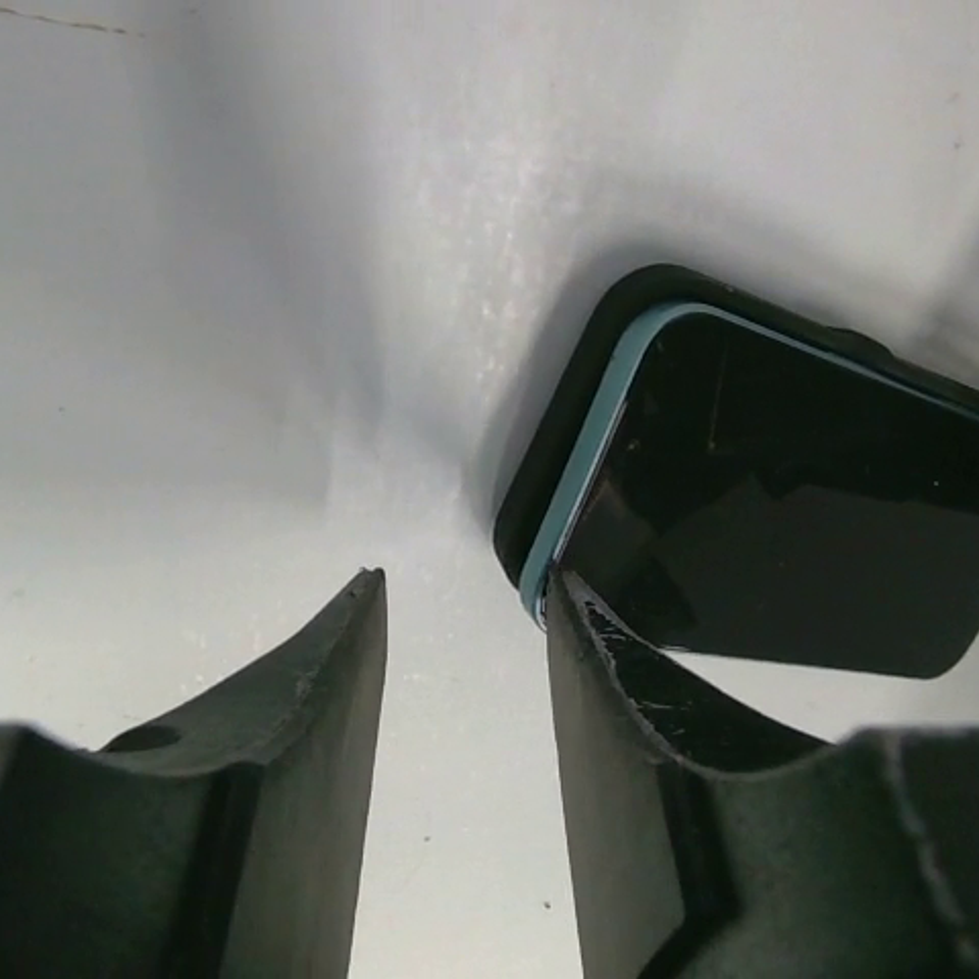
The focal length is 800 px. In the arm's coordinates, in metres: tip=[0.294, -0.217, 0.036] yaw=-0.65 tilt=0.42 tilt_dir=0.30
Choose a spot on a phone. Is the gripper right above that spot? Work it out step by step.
Phone: at (769, 490)
Spot straight below the gripper: (435, 515)
Gap right in the image ≈ 0.069 m
Gap up in the image ≈ 0.005 m
Image right, in the arm's axes = (cos(yaw), sin(yaw)) = (cos(-0.65), sin(-0.65)) = (0.796, -0.605)
Image up, in the arm's axes = (-sin(yaw), cos(yaw)) = (0.605, 0.796)
Move = gap right × image right + gap up × image up = 0.069 × (0.796, -0.605) + 0.005 × (0.605, 0.796) = (0.058, -0.038) m
Goal = tip + move = (0.294, -0.217) + (0.058, -0.038) = (0.352, -0.255) m
Distance to move = √(0.058² + (-0.038)²) = 0.069 m
Lined up (within 0.02 m)? 0.069 ≥ 0.02, so no
